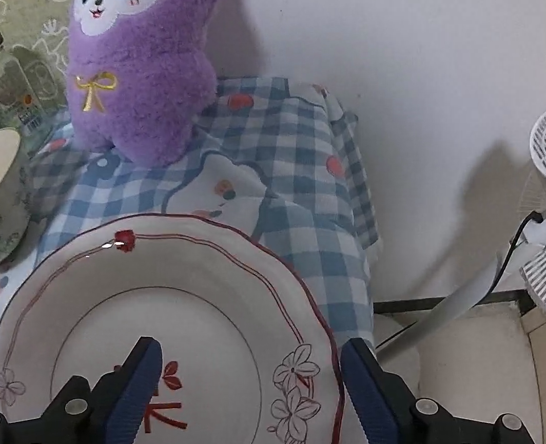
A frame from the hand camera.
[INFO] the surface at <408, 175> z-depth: 0.427 m
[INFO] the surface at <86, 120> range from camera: 0.200 m
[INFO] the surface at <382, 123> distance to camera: 0.356 m
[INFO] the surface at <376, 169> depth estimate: 0.419 m
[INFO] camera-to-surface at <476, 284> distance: 0.363 m
